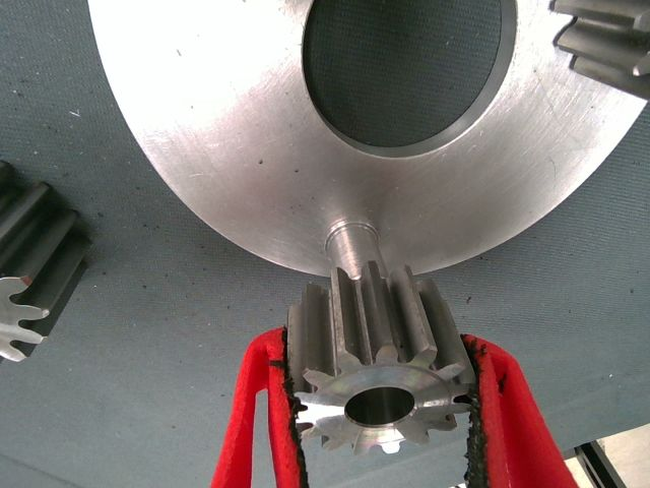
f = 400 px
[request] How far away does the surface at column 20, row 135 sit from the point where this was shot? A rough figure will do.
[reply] 10 cm
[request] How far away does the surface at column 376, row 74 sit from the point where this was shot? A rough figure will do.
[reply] 10 cm
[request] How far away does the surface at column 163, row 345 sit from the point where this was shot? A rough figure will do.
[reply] 15 cm
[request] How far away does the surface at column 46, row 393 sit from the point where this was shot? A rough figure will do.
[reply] 16 cm
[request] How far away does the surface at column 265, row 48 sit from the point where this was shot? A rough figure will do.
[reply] 9 cm
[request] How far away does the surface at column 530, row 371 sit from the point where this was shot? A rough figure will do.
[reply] 20 cm
